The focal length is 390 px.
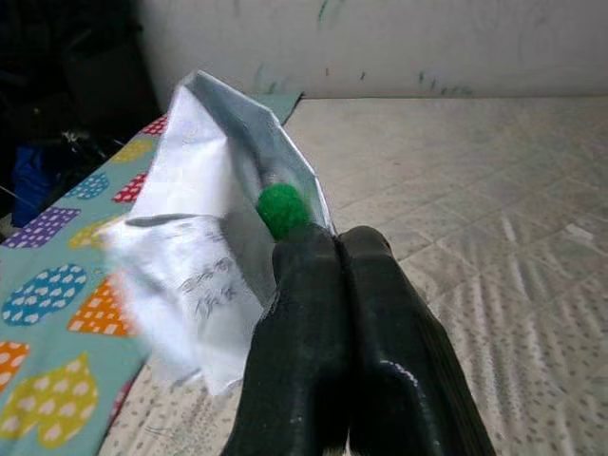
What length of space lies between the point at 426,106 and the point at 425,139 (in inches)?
8.30

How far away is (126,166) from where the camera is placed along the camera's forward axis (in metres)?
0.997

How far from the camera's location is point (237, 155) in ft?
0.395

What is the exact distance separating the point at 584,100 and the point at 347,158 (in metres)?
0.706

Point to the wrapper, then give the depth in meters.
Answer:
(215, 218), 0.100 meters

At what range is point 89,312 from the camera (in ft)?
2.045

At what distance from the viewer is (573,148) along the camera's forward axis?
0.870 m

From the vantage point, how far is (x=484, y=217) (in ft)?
2.337

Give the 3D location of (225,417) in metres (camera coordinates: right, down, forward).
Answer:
(-0.090, 0.230, 0.467)

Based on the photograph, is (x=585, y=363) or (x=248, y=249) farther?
(x=585, y=363)

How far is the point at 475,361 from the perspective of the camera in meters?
0.487

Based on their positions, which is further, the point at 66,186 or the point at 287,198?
the point at 66,186

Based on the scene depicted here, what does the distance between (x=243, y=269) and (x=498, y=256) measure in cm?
62.5

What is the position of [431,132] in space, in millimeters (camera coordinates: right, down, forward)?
(337, -240, 998)

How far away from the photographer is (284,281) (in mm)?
75

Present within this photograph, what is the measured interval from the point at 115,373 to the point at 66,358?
0.292 ft

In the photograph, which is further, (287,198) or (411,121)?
(411,121)

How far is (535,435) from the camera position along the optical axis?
41.3cm
